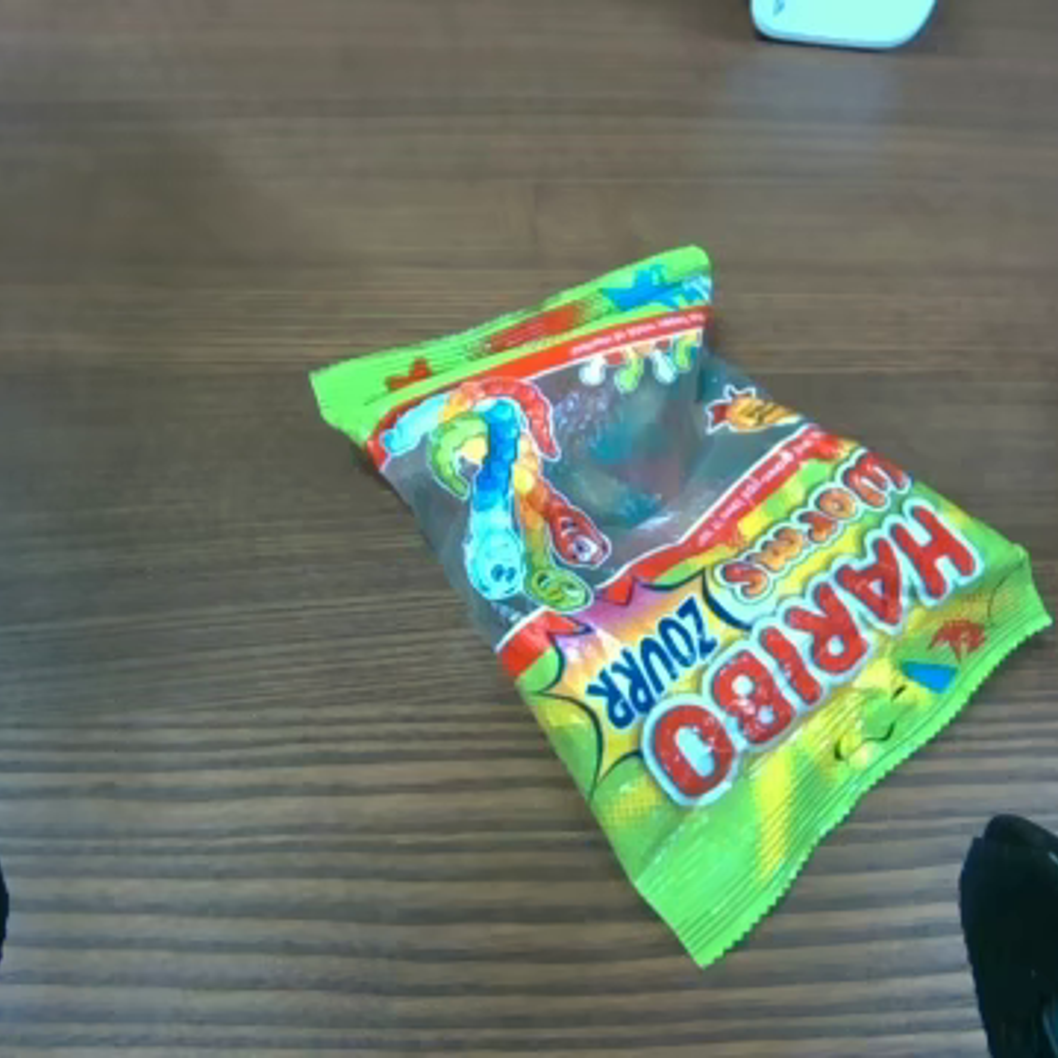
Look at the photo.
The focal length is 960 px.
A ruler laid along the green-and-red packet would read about 16.4 centimetres.
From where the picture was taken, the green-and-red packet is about 24.1 centimetres away.
